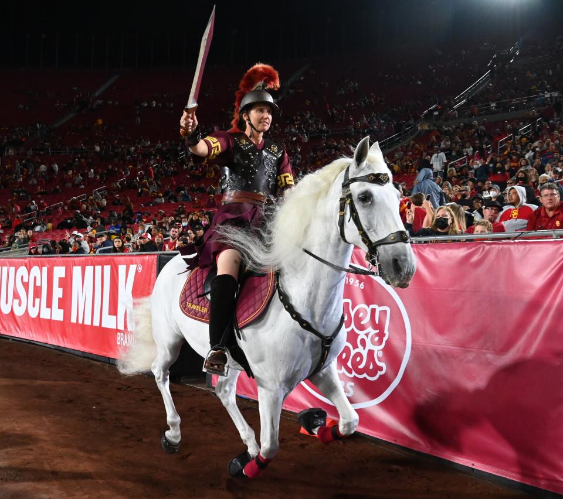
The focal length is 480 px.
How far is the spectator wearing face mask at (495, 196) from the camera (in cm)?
735.5
